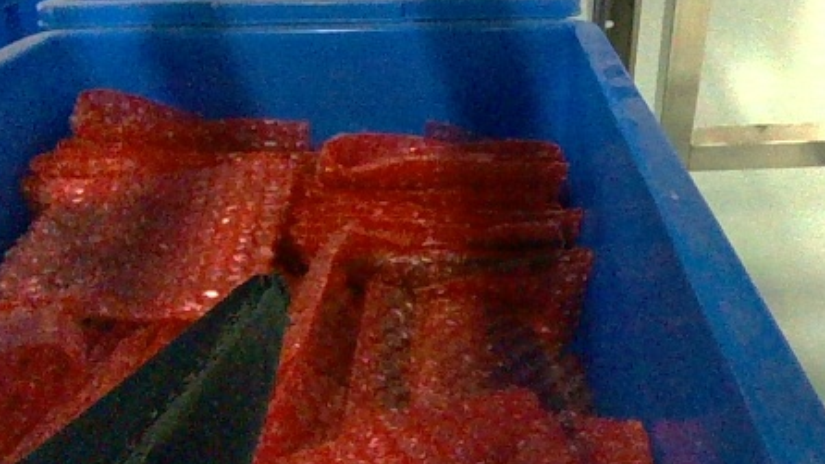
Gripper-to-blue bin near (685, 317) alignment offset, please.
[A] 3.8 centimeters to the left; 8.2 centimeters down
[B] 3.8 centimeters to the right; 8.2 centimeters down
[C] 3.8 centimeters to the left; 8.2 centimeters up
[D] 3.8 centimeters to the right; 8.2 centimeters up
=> [B] 3.8 centimeters to the right; 8.2 centimeters down
